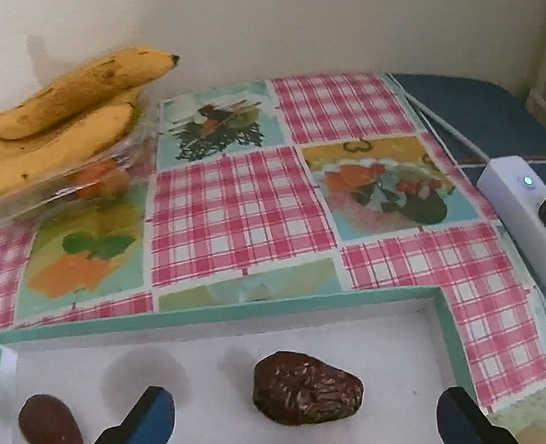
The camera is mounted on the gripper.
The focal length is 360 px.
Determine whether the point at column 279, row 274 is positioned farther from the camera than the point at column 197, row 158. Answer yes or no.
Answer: No.
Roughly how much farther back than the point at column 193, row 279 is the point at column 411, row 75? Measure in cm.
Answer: 17.8 cm.
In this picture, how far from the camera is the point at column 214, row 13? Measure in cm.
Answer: 32.2 cm.
